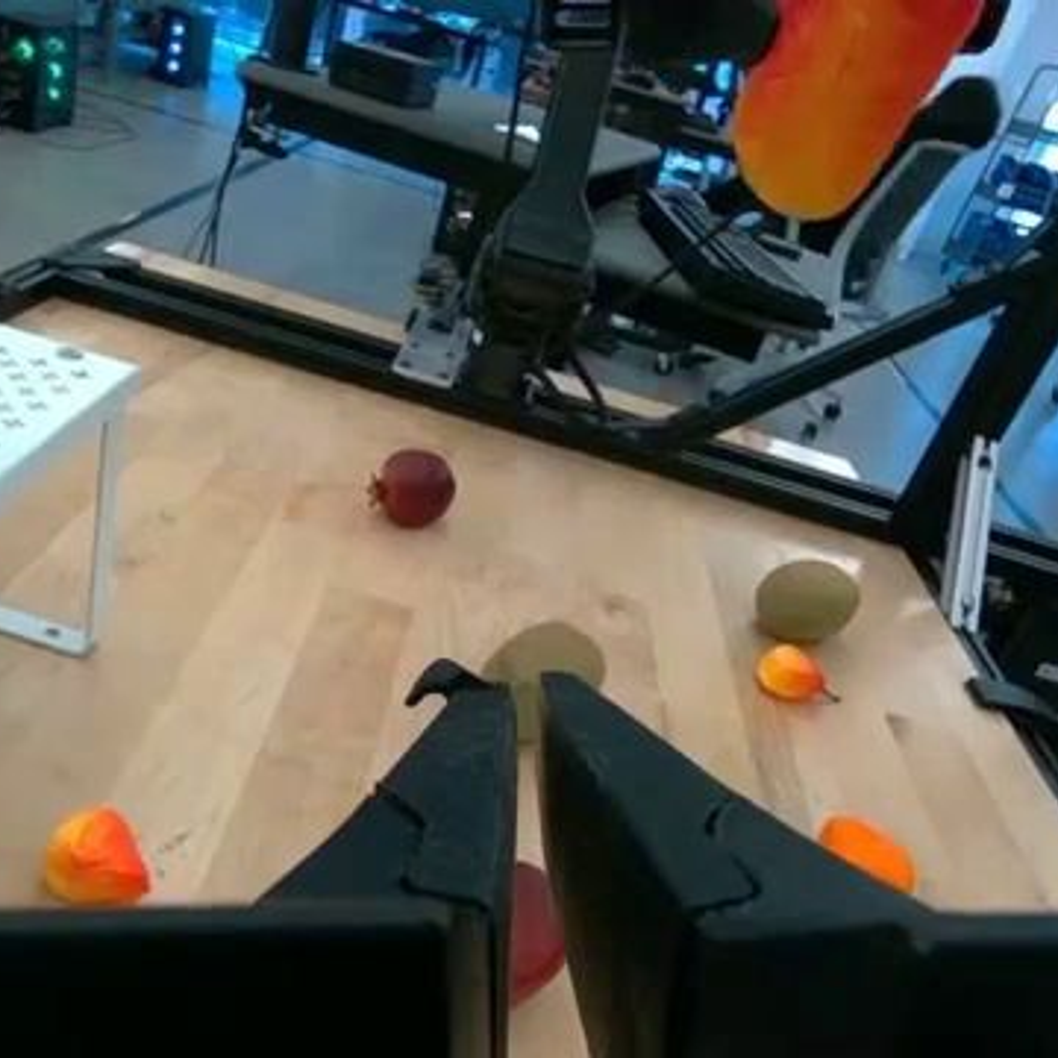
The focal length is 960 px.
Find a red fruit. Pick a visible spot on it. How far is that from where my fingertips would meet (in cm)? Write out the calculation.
Where the fingertips would meet: at (518, 705), depth ≈ 11.0 cm
Red fruit: at (412, 486), depth ≈ 58.1 cm
Ahead = object depth - fingertip depth = 58.1 - 11.0 = 47.1 cm
Right of the fingertips ≈ -2.1 cm
Down from the fingertips ≈ -5.1 cm
Straight-line distance = √(ahead² + right² + down²) = √(47.1² + (-2.1)² + (-5.1)²) = 47.4 cm
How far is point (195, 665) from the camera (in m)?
0.436
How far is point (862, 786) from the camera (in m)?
0.489
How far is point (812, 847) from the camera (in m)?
0.067
